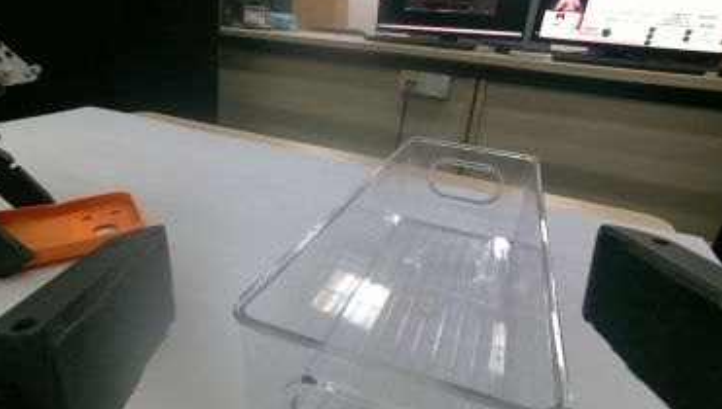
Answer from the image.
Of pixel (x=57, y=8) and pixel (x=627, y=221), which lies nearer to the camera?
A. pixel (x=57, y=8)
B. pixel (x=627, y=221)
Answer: B
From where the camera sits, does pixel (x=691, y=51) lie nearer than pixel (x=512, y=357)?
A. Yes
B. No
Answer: B
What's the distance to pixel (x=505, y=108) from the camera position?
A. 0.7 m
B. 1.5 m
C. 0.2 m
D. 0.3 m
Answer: B
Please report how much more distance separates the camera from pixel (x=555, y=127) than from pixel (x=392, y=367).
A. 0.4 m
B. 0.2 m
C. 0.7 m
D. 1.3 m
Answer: D
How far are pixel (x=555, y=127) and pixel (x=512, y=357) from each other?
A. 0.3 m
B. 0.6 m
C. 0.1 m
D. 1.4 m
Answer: D
